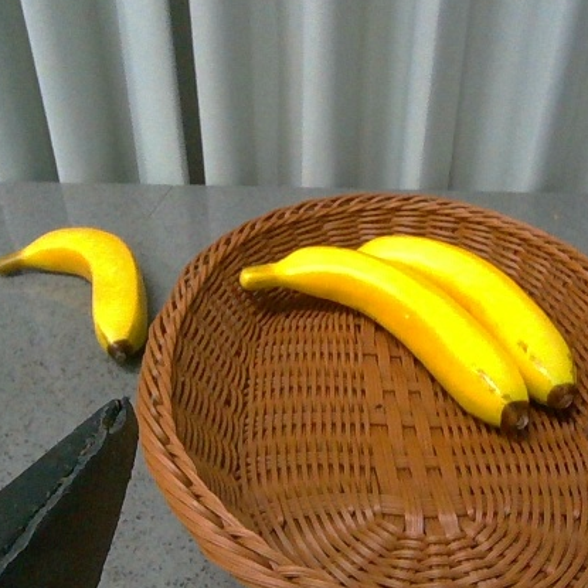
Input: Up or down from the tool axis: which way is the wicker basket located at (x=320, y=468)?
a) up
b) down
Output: b)
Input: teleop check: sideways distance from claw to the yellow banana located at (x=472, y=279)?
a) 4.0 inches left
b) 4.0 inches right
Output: b)
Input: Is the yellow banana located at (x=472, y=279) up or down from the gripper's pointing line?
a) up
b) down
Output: b)
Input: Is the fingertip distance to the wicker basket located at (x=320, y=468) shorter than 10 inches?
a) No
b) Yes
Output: b)
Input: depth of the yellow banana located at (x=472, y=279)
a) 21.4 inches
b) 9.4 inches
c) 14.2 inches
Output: c)
